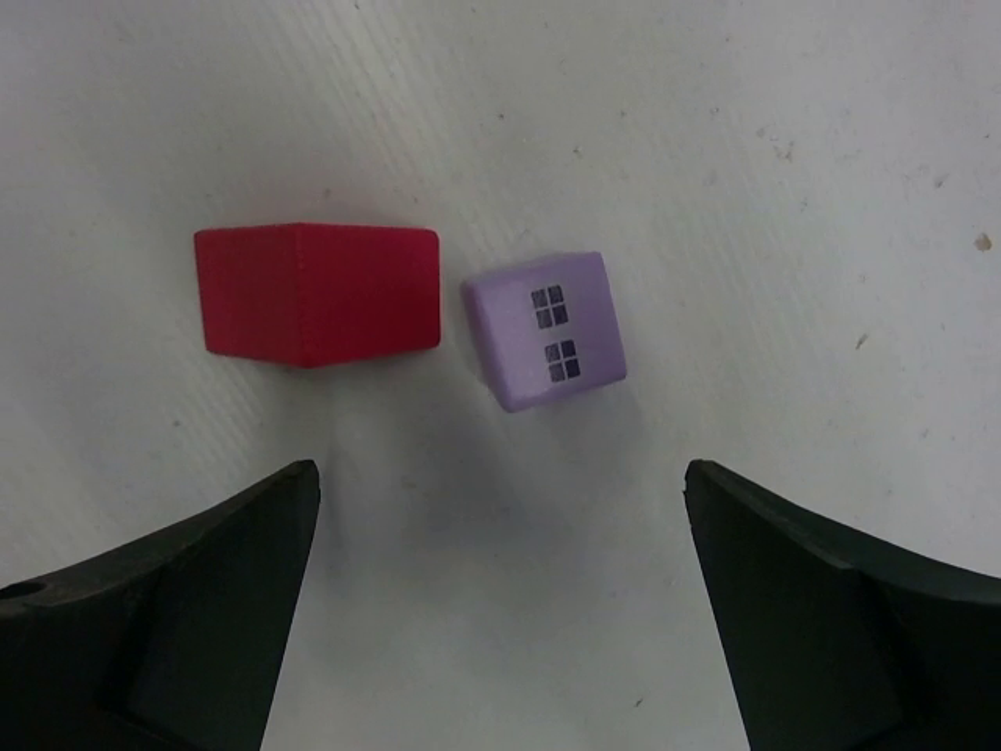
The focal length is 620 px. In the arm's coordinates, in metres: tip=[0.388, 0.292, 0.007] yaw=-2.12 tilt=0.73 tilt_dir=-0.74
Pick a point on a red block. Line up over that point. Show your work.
Red block: pixel (307, 296)
Going straight down, the gripper lands at: (496, 440)
Offset right in the image ≈ -0.043 m
Offset up in the image ≈ 0.039 m
Image right, in the arm's axes = (cos(yaw), sin(yaw)) = (cos(-2.12), sin(-2.12)) = (-0.522, -0.853)
Image up, in the arm's axes = (-sin(yaw), cos(yaw)) = (0.853, -0.522)
Move = offset right × image right + offset up × image up = -0.043 × (-0.522, -0.853) + 0.039 × (0.853, -0.522) = (0.056, 0.016) m
Goal = tip + move = (0.388, 0.292) + (0.056, 0.016) = (0.444, 0.308) m
Length of the move = √(0.056² + 0.016²) = 0.058 m
Lined up before moving (within 0.02 m)? 0.058 ≥ 0.02, so no
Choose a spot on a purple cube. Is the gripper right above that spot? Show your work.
Purple cube: pixel (543, 324)
Going straight down, the gripper lands at: (496, 440)
Offset right in the image ≈ 0.007 m
Offset up in the image ≈ 0.033 m
Image right, in the arm's axes = (cos(yaw), sin(yaw)) = (cos(-2.12), sin(-2.12)) = (-0.522, -0.853)
Image up, in the arm's axes = (-sin(yaw), cos(yaw)) = (0.853, -0.522)
Move = offset right × image right + offset up × image up = 0.007 × (-0.522, -0.853) + 0.033 × (0.853, -0.522) = (0.024, -0.023) m
Goal = tip + move = (0.388, 0.292) + (0.024, -0.023) = (0.412, 0.269) m
Length of the move = √(0.024² + (-0.023)²) = 0.033 m
Lined up (within 0.02 m)? 0.033 ≥ 0.02, so no
